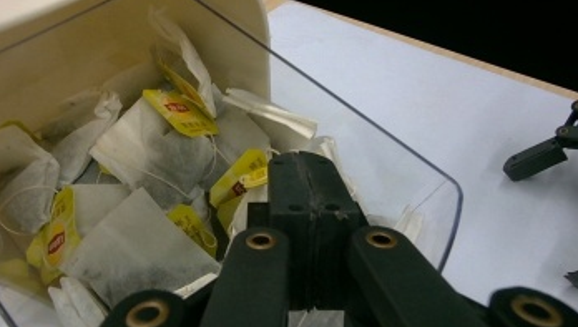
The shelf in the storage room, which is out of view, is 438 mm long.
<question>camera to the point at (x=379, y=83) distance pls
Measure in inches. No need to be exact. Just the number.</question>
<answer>15</answer>
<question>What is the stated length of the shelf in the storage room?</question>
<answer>438 mm</answer>
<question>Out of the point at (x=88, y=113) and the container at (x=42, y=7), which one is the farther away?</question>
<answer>point at (x=88, y=113)</answer>
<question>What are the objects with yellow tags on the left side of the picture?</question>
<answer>Tea bags</answer>
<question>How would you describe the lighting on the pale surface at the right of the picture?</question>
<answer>Moderate and fairly even</answer>
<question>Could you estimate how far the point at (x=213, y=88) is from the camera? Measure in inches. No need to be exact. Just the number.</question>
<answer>7</answer>
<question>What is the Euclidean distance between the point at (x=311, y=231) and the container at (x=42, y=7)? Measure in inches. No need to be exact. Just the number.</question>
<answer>3</answer>
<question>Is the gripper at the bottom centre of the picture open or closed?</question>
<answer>The gripper appears to be closed.</answer>
